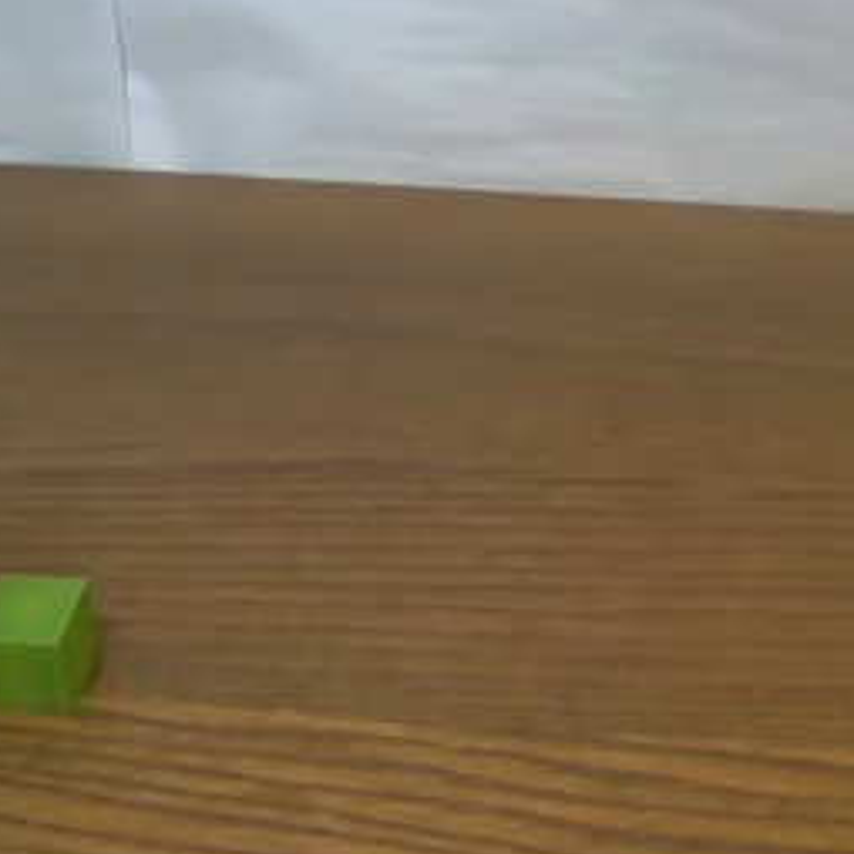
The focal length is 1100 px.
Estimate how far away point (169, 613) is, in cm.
34.8
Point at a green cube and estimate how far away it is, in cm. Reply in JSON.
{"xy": [31, 640], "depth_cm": 30.1}
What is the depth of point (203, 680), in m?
0.326
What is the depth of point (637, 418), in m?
0.455
